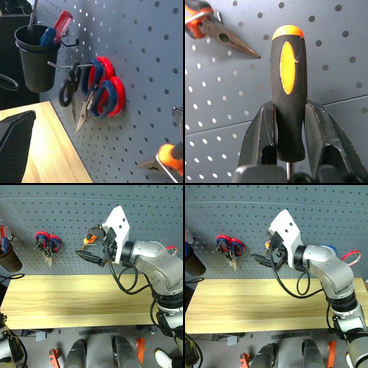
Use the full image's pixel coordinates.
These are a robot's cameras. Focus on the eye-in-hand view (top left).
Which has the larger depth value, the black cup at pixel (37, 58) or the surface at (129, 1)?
black cup at pixel (37, 58)
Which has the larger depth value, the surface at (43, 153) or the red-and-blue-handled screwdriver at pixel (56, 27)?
surface at (43, 153)
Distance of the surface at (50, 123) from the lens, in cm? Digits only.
56.5
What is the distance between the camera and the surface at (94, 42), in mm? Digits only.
312
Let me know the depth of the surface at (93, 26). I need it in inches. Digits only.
12.1
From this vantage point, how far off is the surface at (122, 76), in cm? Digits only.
26.4
